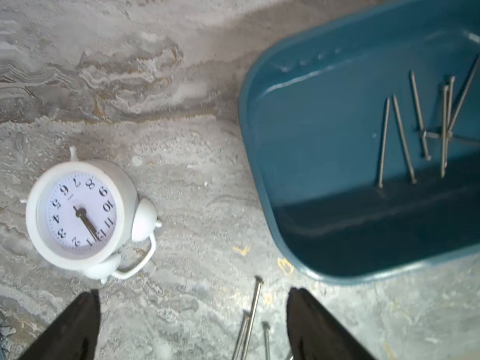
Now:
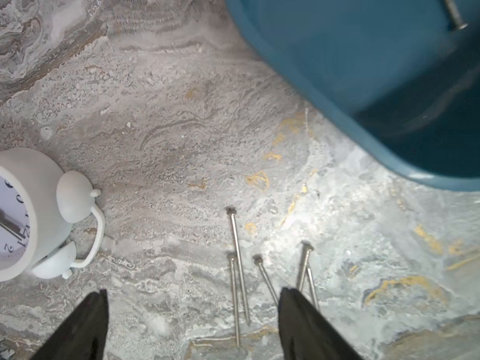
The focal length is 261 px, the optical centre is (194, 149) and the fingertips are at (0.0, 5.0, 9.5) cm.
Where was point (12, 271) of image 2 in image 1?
[74, 263]
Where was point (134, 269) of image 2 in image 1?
[162, 296]
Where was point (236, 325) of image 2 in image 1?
out of view
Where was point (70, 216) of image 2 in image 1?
[136, 235]
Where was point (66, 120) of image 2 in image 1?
[158, 159]
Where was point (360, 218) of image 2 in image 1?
[348, 321]
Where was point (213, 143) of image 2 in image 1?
[263, 224]
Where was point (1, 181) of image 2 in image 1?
[97, 187]
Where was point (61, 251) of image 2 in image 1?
[112, 260]
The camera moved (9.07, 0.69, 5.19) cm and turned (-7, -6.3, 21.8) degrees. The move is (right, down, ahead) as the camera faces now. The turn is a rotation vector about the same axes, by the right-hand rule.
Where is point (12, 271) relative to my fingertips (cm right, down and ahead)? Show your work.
Match in image 1: (74, 263)
Lens distortion: small
With the camera's turn undone = (74, 263) rotated by (7, 6.3, -21.8) degrees = (152, 252)
Disparity in x = 152 − 12 = 140 px
Pixels from centre = 152 − 194 = -42 px
Depth = (focal length × move right − pixels from centre × move ahead) / disparity = (261 × 9.07 − (-42) × 5.19) / 140 = (2367.27 − (-217.98)) / 140 = 2585.25 / 140 = 18.5 cm
Right of the camera ≈ -12.9 cm
Down from the camera ≈ 8.1 cm
From the fingertips = (right, down, depth) − fingertips = (-12.9, 8.1, 18.5) − (0.0, 5.0, 9.5) = (-12.9, 3.1, 9.0) cm
Between the fingers? no
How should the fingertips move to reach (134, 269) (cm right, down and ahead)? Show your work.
Match in image 1: (162, 296)
Lens distortion: small
With the camera's turn undone = (162, 296) rotated by (7, 6.3, -21.8) degrees = (239, 254)
Disparity in x = 239 − 134 = 105 px
Pixels from centre = 239 − 194 = 45 px
Depth = (focal length × move right − pixels from centre × move ahead) / disparity = (261 × 9.07 − 45 × 5.19) / 105 = (2367.27 − 233.55) / 105 = 2133.72 / 105 = 20.3 cm
Right of the camera ≈ -4.7 cm
Down from the camera ≈ 8.8 cm
From the fingertips = (right, down, depth) − fingertips = (-4.7, 8.8, 20.3) − (0.0, 5.0, 9.5) = (-4.7, 3.8, 10.8) cm
Between the fingers? no
